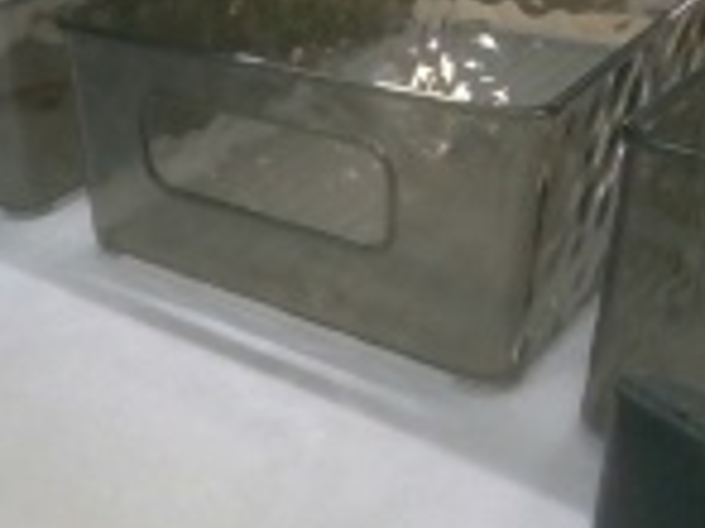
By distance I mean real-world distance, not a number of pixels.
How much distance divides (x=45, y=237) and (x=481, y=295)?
16.3 centimetres

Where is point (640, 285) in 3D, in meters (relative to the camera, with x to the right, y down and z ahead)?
(0.060, 0.005, 0.242)

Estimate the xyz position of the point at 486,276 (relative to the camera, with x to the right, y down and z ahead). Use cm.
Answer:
(3.1, 0.3, 26.4)

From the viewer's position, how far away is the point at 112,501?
24.1 centimetres

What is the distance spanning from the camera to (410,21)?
0.51 meters

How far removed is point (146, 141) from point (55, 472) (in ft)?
0.35

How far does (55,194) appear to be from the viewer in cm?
36.9

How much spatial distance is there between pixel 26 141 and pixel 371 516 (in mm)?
189

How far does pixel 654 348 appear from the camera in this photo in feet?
0.81

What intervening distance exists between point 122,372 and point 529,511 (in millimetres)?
116

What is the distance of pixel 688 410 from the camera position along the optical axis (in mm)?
97

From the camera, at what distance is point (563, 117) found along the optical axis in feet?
0.83

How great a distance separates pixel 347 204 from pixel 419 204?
10.5cm

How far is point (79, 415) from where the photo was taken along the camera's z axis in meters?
0.27

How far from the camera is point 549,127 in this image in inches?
9.68

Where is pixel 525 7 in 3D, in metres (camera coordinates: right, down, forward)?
(0.075, -0.116, 0.514)

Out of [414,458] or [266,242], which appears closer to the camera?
[414,458]

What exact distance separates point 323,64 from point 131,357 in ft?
0.67

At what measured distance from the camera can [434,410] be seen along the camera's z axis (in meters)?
0.28
